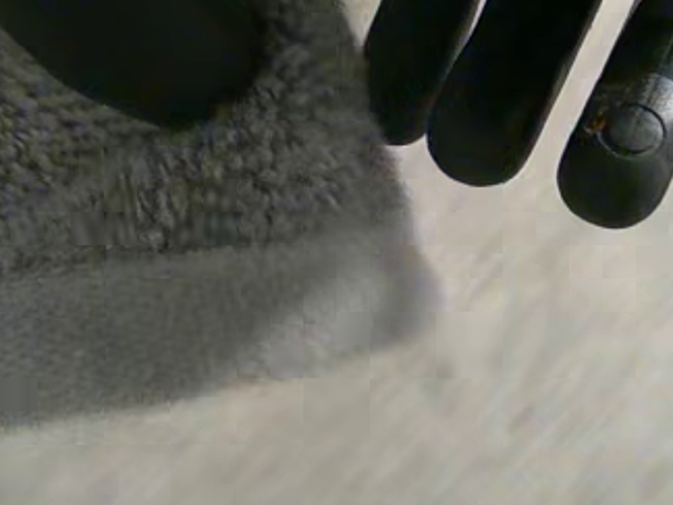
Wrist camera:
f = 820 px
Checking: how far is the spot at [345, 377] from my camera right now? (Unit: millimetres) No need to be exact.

544 millimetres

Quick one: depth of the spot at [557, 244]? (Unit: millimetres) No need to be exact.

585 millimetres

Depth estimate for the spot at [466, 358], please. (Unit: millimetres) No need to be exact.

557 millimetres

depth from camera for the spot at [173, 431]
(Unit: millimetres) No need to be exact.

520 millimetres

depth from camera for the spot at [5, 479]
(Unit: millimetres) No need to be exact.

498 millimetres

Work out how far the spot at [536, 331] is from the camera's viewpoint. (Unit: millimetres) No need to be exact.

568 millimetres

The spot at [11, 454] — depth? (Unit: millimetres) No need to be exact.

502 millimetres

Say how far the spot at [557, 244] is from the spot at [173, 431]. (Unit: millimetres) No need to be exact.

293 millimetres

